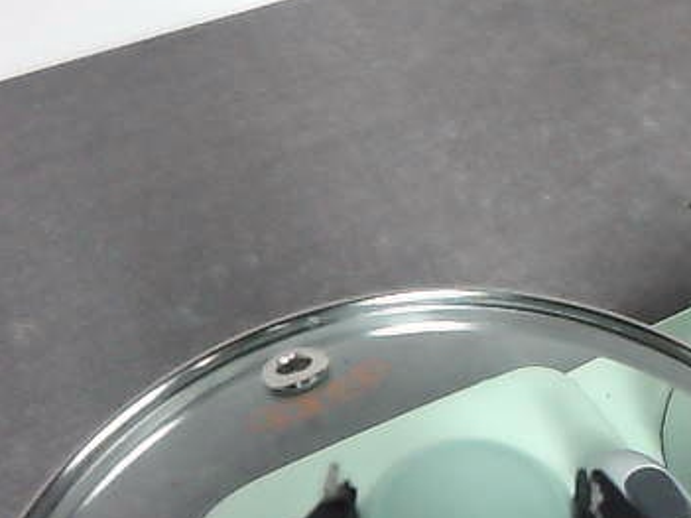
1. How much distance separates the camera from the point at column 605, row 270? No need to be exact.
About 0.48 metres.
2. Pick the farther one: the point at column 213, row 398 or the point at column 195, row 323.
The point at column 195, row 323.
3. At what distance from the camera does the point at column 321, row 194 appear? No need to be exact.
About 0.53 metres.
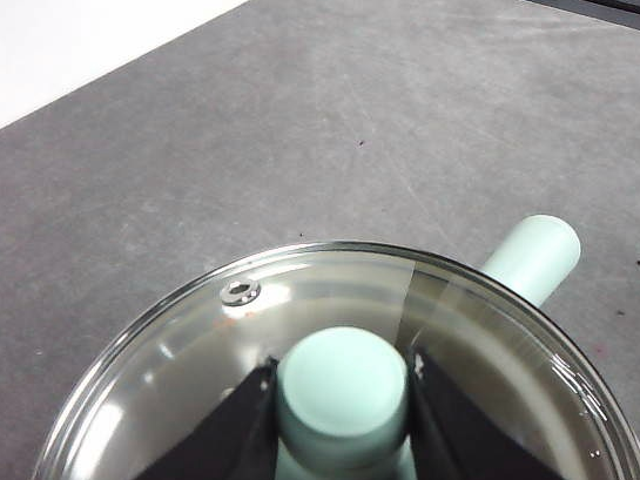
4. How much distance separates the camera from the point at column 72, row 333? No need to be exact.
About 0.35 metres.
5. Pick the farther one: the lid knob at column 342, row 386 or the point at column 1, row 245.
The point at column 1, row 245.
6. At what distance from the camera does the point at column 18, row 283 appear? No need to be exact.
About 0.38 metres.
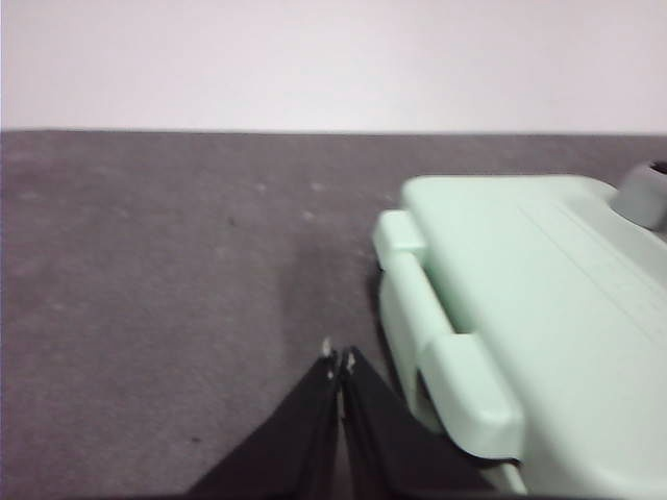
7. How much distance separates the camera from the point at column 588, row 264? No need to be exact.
About 0.26 metres.
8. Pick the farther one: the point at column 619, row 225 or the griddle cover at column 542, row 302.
The point at column 619, row 225.
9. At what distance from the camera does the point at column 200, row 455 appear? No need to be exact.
About 0.25 metres.
